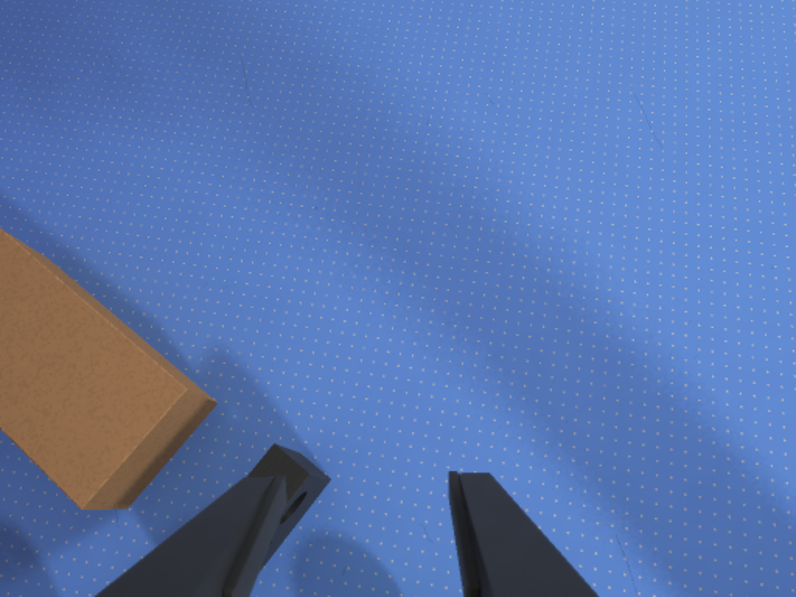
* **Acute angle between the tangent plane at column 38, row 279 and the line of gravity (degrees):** 90°
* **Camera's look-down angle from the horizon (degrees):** 70°
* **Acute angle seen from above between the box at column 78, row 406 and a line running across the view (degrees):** 38°
